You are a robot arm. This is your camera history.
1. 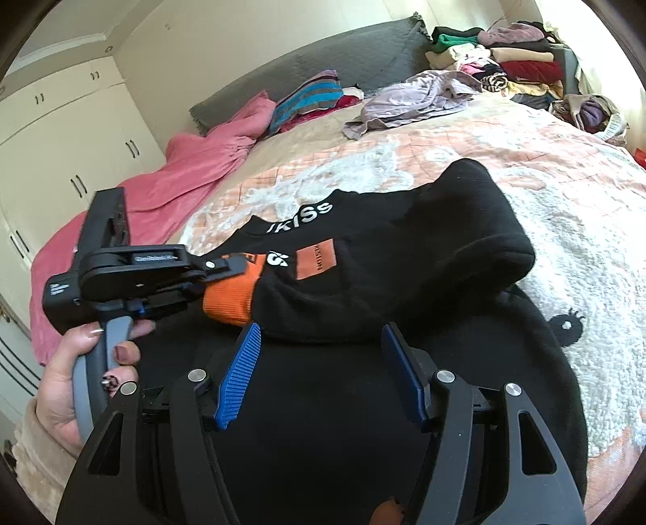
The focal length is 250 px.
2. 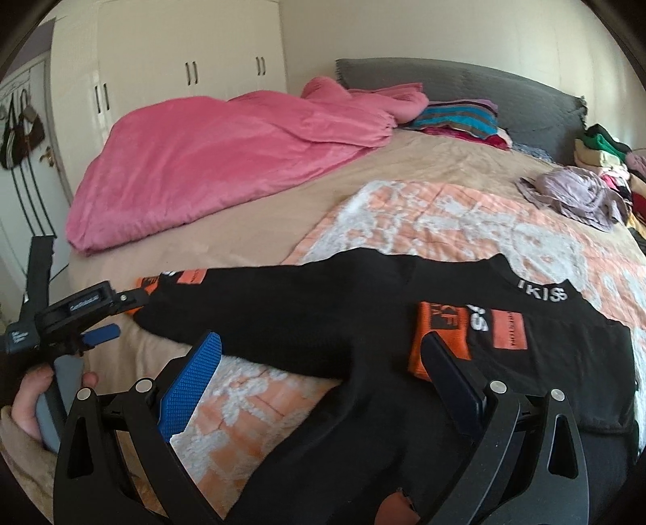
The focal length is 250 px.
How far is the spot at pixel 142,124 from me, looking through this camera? 36.3 centimetres
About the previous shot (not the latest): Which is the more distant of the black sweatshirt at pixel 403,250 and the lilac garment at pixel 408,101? the lilac garment
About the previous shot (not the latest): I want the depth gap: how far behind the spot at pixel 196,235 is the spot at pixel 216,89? 125.4 centimetres
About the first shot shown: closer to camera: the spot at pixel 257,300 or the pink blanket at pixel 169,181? the spot at pixel 257,300
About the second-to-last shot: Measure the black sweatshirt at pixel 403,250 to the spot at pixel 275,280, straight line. 11.5 centimetres
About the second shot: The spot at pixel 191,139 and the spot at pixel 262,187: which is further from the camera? the spot at pixel 262,187
